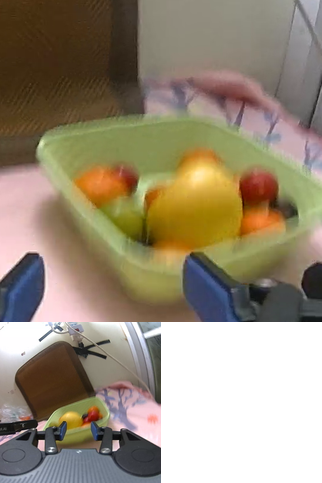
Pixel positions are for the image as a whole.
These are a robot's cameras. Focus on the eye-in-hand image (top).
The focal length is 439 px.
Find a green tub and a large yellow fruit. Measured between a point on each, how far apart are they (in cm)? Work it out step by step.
Green tub: pixel (309, 188), depth ≈ 30.6 cm
Large yellow fruit: pixel (196, 207), depth ≈ 25.6 cm
Offset across the image ≈ 9.7 cm
Depth offset = 30.6 - 25.6 = 5.0 cm
Total distance = √(offset across the image² + depth offset²) = √(9.7² + 5.0²) = 10.9 cm
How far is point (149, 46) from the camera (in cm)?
51.3
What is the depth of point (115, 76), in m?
0.489
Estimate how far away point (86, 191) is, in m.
0.308
